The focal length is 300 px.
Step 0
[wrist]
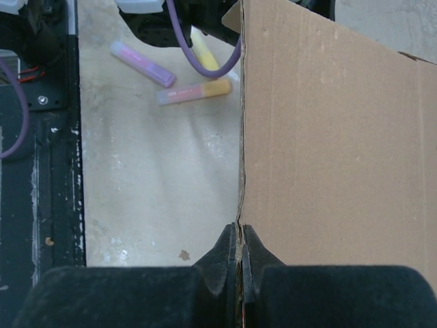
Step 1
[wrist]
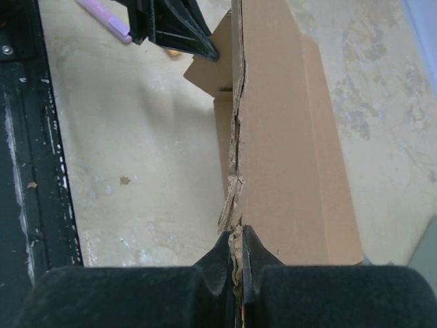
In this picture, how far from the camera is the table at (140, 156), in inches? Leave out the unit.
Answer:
19.3
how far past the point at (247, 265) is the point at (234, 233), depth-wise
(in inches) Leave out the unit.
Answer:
1.3
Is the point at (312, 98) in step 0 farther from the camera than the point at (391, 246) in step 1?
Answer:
no
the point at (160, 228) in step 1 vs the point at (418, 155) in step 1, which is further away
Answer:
point at (418, 155) in step 1
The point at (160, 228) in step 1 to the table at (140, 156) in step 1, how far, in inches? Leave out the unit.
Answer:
4.7
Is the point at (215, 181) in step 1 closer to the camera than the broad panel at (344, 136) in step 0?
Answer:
no
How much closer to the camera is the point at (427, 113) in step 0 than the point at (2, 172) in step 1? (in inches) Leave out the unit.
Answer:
8.6
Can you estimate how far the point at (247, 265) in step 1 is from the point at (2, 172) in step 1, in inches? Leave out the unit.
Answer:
19.3
